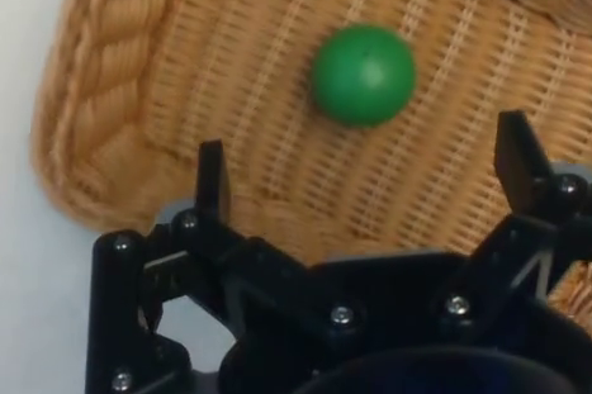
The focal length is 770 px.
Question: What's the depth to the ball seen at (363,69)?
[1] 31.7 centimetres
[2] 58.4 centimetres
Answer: 1

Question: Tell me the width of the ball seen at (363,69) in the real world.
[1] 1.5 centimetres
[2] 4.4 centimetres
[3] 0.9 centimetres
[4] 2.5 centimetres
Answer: 2

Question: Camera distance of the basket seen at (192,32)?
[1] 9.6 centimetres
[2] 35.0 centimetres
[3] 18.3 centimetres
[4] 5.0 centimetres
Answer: 2

